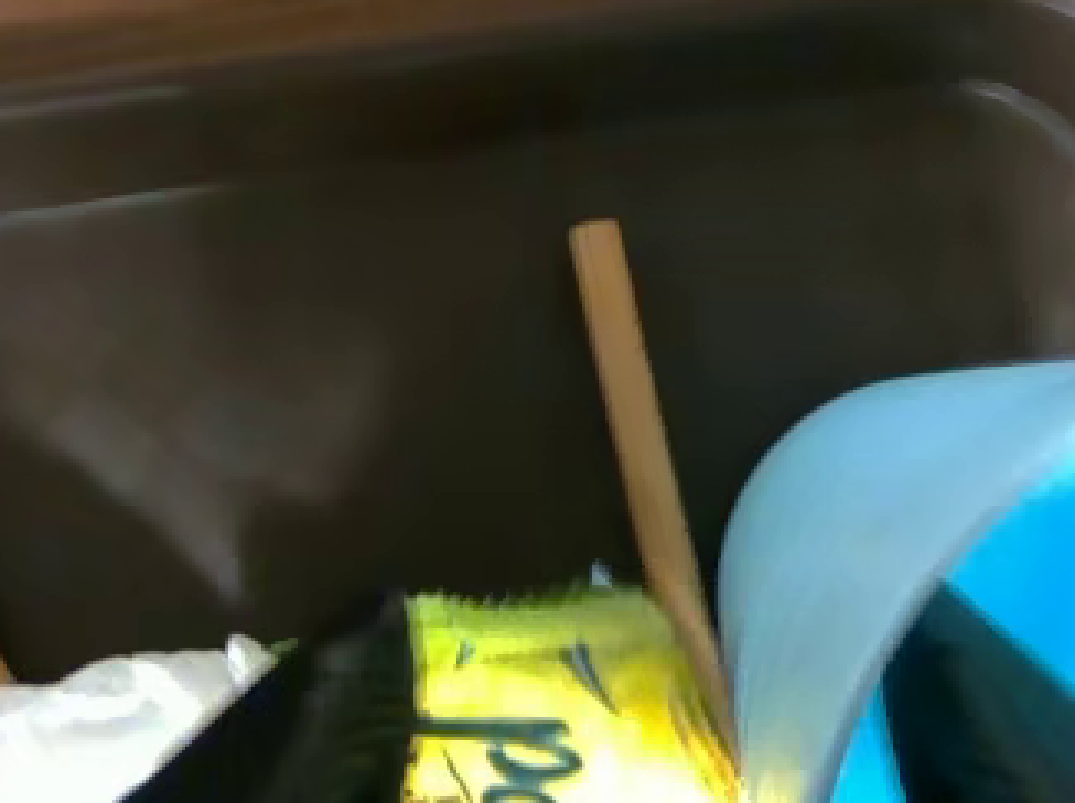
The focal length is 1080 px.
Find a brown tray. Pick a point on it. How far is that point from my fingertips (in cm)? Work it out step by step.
Where the fingertips would meet: pixel (637, 636), depth ≈ 9.5 cm
Brown tray: pixel (190, 289), depth ≈ 14.4 cm
Forward = object depth − fingertip depth = 14.4 − 9.5 = 4.9 cm
Right of the fingertips ≈ -6.0 cm
Down from the fingertips ≈ -2.9 cm
Total distance = √(forward² + right² + down²) = √(4.9² + (-6.0)² + (-2.9)²) = 8.3 cm
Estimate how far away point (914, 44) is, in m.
0.162
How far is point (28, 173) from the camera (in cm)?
14.1
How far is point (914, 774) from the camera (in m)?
0.084
